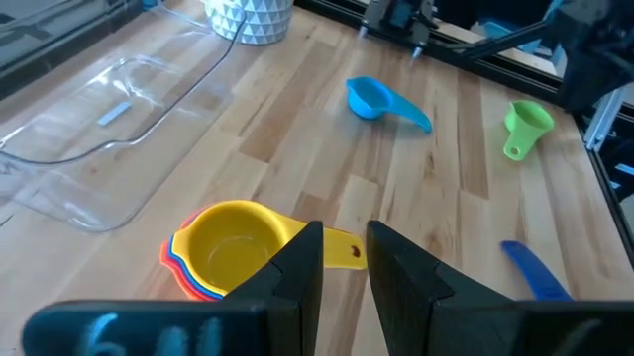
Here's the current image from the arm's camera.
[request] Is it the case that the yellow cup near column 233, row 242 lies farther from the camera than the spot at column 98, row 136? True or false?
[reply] False
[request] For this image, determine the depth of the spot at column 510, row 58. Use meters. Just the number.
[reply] 0.615
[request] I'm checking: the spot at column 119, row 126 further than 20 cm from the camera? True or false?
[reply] True
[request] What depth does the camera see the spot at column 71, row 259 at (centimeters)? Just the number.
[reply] 25.2
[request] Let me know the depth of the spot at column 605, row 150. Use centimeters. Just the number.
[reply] 62.0
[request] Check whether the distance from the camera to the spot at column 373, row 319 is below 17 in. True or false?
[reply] True
